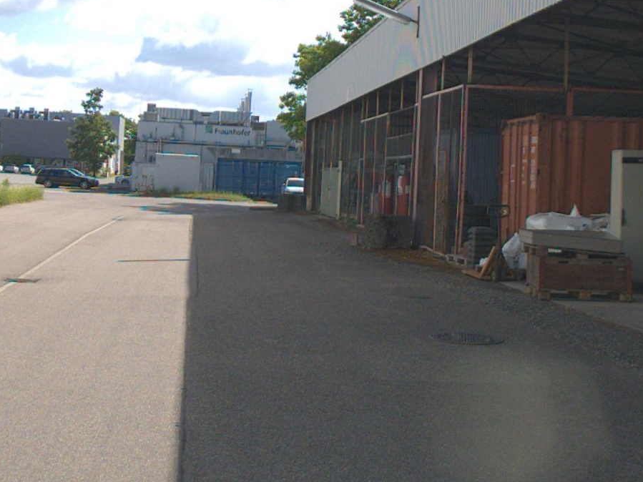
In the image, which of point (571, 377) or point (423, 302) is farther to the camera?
point (423, 302)

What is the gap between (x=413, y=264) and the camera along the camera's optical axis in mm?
20696

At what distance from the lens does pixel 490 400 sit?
8.29m

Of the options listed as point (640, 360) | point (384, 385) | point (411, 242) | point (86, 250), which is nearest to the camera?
point (384, 385)

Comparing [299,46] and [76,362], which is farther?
[299,46]

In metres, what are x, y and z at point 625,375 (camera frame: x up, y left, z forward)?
(-1.01, -2.41, 9.61)

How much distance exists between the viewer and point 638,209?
56.2ft

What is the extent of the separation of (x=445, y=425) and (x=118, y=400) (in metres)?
2.15

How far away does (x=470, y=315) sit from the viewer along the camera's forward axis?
13.4 meters

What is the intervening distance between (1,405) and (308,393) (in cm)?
216

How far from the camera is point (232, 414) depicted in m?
7.42

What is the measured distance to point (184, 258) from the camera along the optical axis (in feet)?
69.7

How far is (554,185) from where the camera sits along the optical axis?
781 inches

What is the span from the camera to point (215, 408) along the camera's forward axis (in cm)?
765

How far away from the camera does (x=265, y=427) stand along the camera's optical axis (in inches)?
280

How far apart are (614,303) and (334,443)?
911 centimetres

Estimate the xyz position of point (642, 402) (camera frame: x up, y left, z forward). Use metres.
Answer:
(-1.07, -2.24, 8.47)

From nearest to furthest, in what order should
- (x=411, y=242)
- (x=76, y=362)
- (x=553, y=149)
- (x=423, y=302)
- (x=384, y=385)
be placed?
(x=384, y=385) < (x=76, y=362) < (x=423, y=302) < (x=553, y=149) < (x=411, y=242)

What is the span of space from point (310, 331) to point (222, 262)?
924cm

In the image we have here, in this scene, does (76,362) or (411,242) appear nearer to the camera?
(76,362)

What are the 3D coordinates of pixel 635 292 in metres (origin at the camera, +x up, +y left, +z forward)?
(-0.63, -4.16, 15.97)

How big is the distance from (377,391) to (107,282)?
8631mm

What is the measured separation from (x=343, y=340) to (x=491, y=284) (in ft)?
22.6
